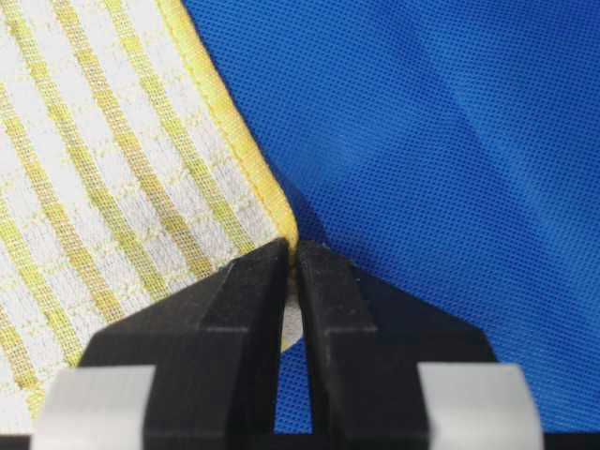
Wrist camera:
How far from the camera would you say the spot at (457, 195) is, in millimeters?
Approximately 181 millimeters.
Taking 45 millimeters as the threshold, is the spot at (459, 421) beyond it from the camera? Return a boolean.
True
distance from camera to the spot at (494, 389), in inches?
Approximately 3.0 inches.
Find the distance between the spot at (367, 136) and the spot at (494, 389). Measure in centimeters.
Approximately 11.5 centimeters.
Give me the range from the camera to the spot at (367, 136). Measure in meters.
Approximately 0.182 meters.
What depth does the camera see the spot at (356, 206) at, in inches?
Approximately 7.0 inches.
